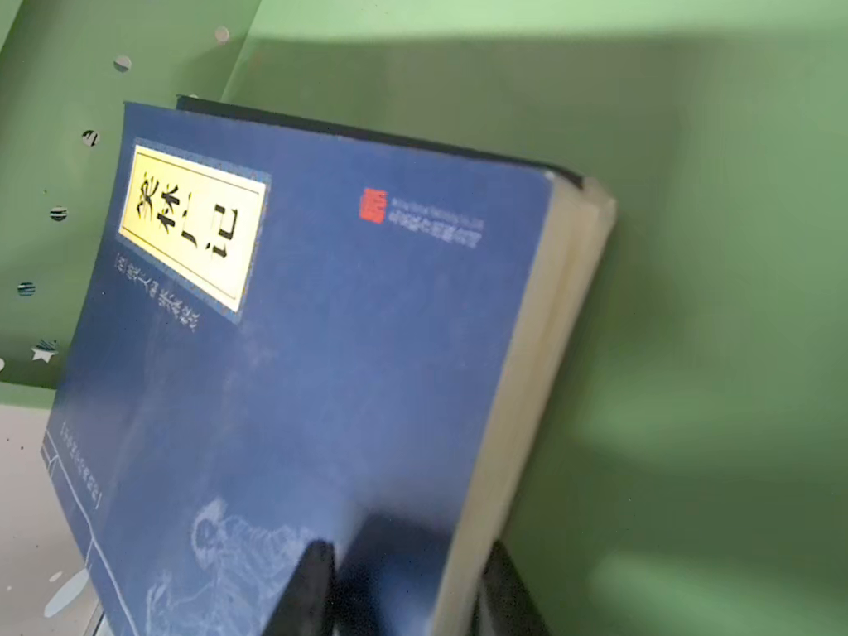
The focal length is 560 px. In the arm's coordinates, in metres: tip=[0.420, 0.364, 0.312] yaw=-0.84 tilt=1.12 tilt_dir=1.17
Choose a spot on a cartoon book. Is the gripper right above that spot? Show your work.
Cartoon book: pixel (338, 289)
Going straight down, the gripper lands at: (398, 566)
Error right in the image ≈ -0.002 m
Error up in the image ≈ 0.044 m
Image right, in the arm's axes = (cos(yaw), sin(yaw)) = (cos(-0.84), sin(-0.84)) = (0.667, -0.745)
Image up, in the arm's axes = (-sin(yaw), cos(yaw)) = (0.745, 0.667)
Move = error right × image right + error up × image up = -0.002 × (0.667, -0.745) + 0.044 × (0.745, 0.667) = (0.031, 0.031) m
New position = tip + move = (0.420, 0.364) + (0.031, 0.031) = (0.451, 0.395) m
Length of the move = √(0.031² + 0.031²) = 0.044 m
Lined up (within 0.02 m)? 0.044 ≥ 0.02, so no
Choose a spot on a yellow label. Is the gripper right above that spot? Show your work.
Yellow label: pixel (195, 209)
Going straight down, the gripper lands at: (398, 566)
Error right in the image ≈ -0.061 m
Error up in the image ≈ 0.083 m
Image right, in the arm's axes = (cos(yaw), sin(yaw)) = (cos(-0.84), sin(-0.84)) = (0.667, -0.745)
Image up, in the arm's axes = (-sin(yaw), cos(yaw)) = (0.745, 0.667)
Move = error right × image right + error up × image up = -0.061 × (0.667, -0.745) + 0.083 × (0.745, 0.667) = (0.021, 0.101) m
New position = tip + move = (0.420, 0.364) + (0.021, 0.101) = (0.441, 0.465) m
Length of the move = √(0.021² + 0.101²) = 0.103 m
Lined up (within 0.02 m)? 0.103 ≥ 0.02, so no
